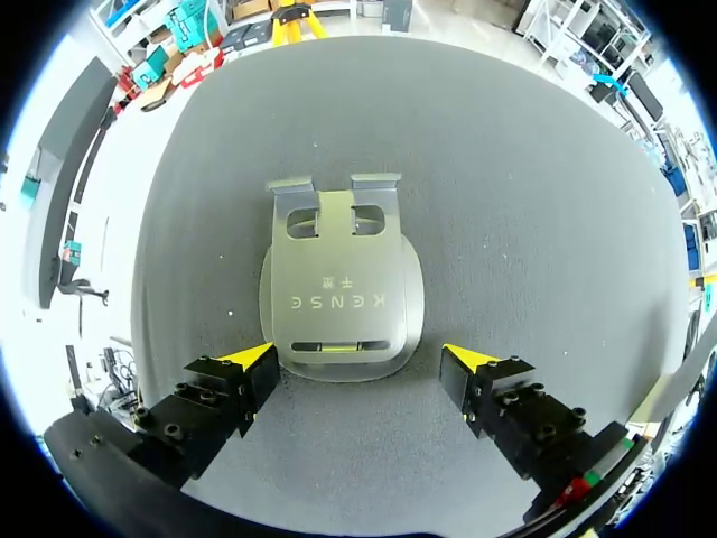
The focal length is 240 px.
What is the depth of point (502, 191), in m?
0.126
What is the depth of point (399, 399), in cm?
10.8
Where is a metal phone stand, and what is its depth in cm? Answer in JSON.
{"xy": [341, 288], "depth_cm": 9.8}
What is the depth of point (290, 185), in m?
0.092
